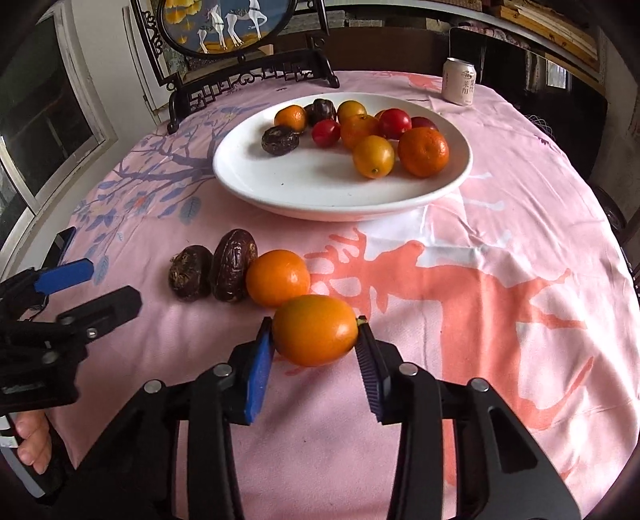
If both were the same real size, which would look bigger in the photo: the orange fruit located at (314, 329) or the small red fruit located at (394, 120)?
Answer:
the orange fruit
Sweeping a ruler's edge top-to-bottom across the picture, which object does it meet first, the small red fruit located at (394, 120) or the orange fruit located at (314, 329)?
Answer:
the small red fruit
Moving straight from the camera at a steady speed, which of the small red fruit located at (394, 120) or the orange fruit located at (314, 329) would be reached later?
Answer:
the small red fruit
